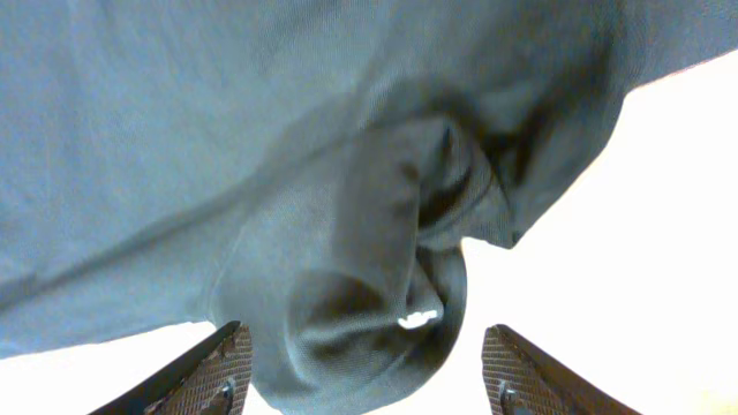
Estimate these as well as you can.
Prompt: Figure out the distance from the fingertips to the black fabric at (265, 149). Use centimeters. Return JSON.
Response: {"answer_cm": 12}

